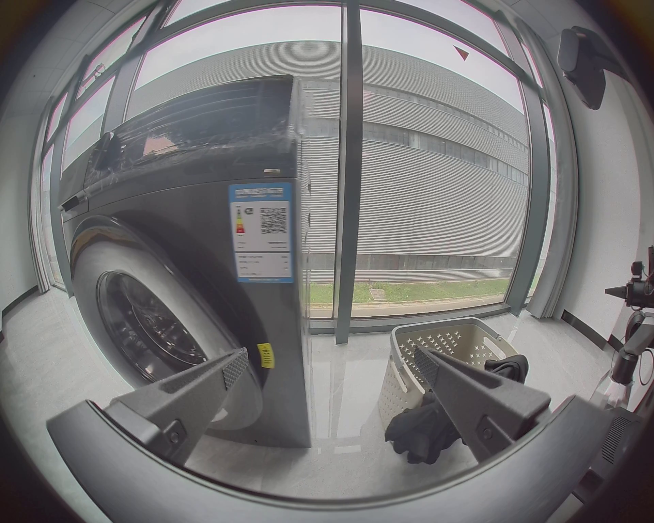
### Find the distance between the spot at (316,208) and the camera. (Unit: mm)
Depth: 798 millimetres.

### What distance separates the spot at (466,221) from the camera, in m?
The spot at (466,221) sits about 0.864 metres away.

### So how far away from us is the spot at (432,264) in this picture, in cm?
It's about 94.1 centimetres away.

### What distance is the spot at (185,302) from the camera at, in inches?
Approximately 6.1 inches.

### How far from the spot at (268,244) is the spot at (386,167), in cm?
~80.3 centimetres

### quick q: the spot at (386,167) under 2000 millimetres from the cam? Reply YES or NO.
YES.

